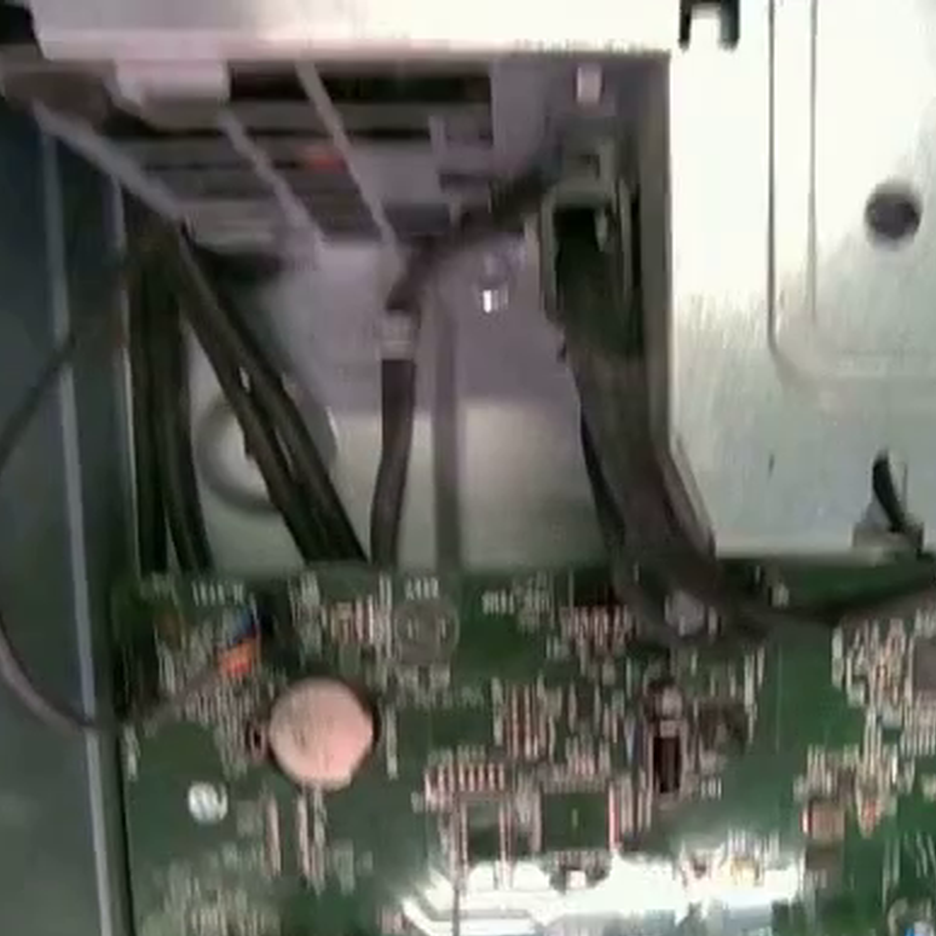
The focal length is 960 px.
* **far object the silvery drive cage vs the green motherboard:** the green motherboard
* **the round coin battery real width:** 0.8 in
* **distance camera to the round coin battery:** 7.1 in
